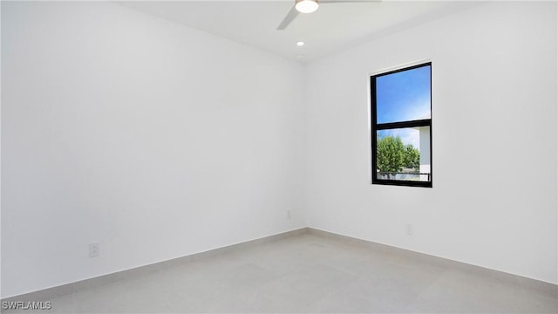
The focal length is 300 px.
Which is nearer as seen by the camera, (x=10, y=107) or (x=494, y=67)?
(x=10, y=107)

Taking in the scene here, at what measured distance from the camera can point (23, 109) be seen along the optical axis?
7.71 feet

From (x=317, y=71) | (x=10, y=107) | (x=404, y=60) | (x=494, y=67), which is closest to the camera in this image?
(x=10, y=107)

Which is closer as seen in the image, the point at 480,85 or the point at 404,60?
the point at 480,85

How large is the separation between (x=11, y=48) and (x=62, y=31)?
0.39 meters

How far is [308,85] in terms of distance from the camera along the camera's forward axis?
4.62 m

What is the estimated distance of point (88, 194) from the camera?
104 inches

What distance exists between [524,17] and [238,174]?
3.22m

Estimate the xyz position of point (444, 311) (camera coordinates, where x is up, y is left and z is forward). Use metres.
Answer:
(-1.12, -1.19, 2.17)

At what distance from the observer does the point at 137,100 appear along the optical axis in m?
2.95

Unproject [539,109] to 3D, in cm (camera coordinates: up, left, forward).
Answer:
(40, -220, 254)

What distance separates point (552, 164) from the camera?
2480 millimetres

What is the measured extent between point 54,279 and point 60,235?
0.35 m

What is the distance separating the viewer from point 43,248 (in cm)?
243

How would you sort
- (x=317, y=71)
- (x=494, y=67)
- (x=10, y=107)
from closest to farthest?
1. (x=10, y=107)
2. (x=494, y=67)
3. (x=317, y=71)

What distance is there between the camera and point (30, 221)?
7.80 ft

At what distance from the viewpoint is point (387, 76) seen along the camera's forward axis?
3775mm

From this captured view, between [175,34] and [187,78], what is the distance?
0.46m

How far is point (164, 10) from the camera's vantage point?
2969mm

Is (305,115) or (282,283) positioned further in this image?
(305,115)

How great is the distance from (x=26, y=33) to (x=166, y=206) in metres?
1.87

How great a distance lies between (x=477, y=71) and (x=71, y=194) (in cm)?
385

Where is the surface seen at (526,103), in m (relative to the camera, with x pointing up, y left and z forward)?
(0.46, -2.14, 2.61)
